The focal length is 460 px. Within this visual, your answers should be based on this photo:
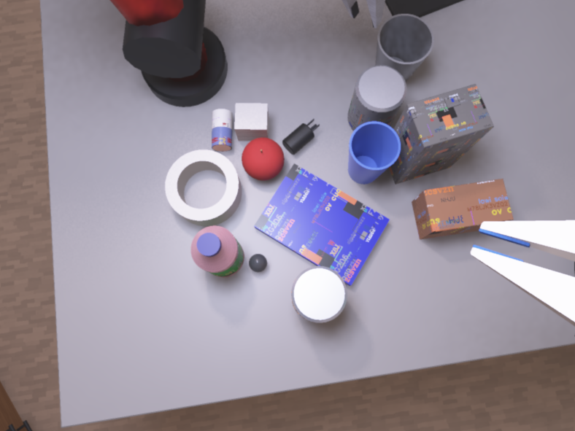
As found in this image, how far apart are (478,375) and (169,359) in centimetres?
111.5

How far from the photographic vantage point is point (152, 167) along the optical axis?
0.760 meters

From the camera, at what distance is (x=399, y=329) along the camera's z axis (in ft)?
2.302

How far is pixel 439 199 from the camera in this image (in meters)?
0.668

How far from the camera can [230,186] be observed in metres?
0.702

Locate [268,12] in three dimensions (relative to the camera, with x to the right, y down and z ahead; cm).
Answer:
(-3.3, -35.9, 81.7)

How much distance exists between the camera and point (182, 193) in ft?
2.428

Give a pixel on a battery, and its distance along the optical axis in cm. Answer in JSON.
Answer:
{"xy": [222, 130], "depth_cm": 73.7}

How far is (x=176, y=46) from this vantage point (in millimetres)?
620

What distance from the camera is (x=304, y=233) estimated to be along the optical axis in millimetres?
716

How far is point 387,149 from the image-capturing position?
68.9 cm

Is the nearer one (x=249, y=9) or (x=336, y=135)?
(x=336, y=135)

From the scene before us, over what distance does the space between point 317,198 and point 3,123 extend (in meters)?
1.427

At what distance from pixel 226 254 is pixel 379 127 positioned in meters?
0.281

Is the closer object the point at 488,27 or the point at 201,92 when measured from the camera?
the point at 201,92

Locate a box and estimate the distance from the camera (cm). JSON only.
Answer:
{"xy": [460, 208], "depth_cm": 66.5}

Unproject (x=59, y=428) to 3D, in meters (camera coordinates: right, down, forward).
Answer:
(-0.703, 0.657, 1.430)

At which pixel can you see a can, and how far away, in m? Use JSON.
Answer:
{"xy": [319, 294], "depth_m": 0.606}

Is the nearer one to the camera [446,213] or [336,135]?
[446,213]

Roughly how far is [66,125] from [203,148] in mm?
235
